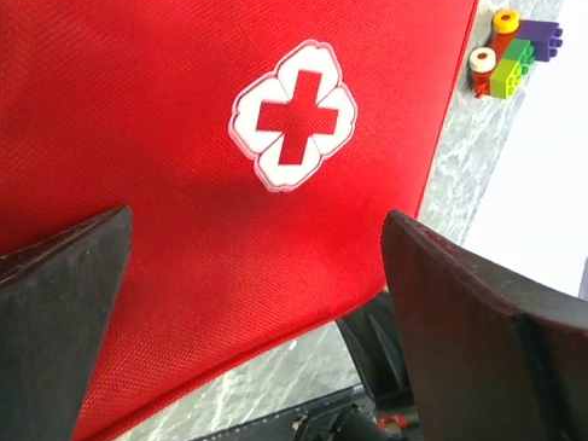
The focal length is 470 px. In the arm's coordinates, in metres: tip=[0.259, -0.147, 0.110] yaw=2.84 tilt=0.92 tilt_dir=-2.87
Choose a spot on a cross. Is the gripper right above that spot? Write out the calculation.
Cross: pixel (297, 117)
Where the gripper would land: (201, 192)
Gap right in the image ~ 0.045 m
Gap up in the image ~ 0.016 m
Image right, in the arm's axes = (cos(yaw), sin(yaw)) = (cos(2.84), sin(2.84)) = (-0.955, 0.297)
Image up, in the arm's axes = (-sin(yaw), cos(yaw)) = (-0.297, -0.955)
Move = gap right * image right + gap up * image up = 0.045 * (-0.955, 0.297) + 0.016 * (-0.297, -0.955) = (-0.048, -0.002) m
Goal = tip + move = (0.259, -0.147) + (-0.048, -0.002) = (0.211, -0.149) m
Length of the move = sqrt((-0.048)**2 + (-0.002)**2) = 0.048 m
Lined up (within 0.02 m)? 0.048 >= 0.02, so no
